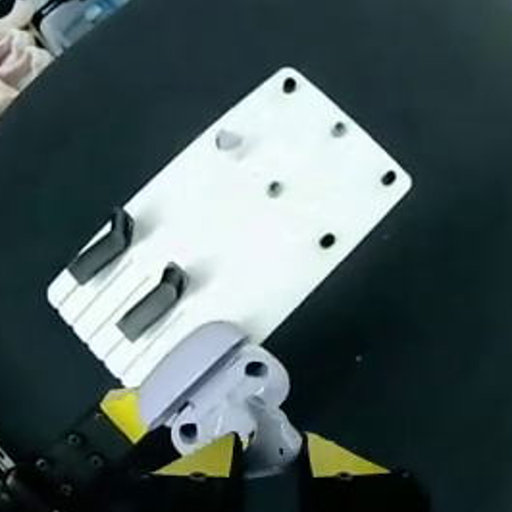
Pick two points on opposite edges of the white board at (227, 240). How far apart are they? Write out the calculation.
Real size ≈ 15.9 cm
Edges: (160, 172), (294, 307)
Apparent size = sqrt((294 - 160)^2 + (307 - 172)^2) = 190 px
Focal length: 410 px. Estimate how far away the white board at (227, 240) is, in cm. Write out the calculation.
Distance = focal length * real size / apparent size = 410 * 15.9 / 190 = 34.3 cm
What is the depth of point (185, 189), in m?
0.325
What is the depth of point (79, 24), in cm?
91.4
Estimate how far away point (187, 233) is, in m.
0.323
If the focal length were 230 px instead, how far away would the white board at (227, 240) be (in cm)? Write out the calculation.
Distance = focal length * real size / apparent size = 230 * 15.9 / 190 = 19.2 cm
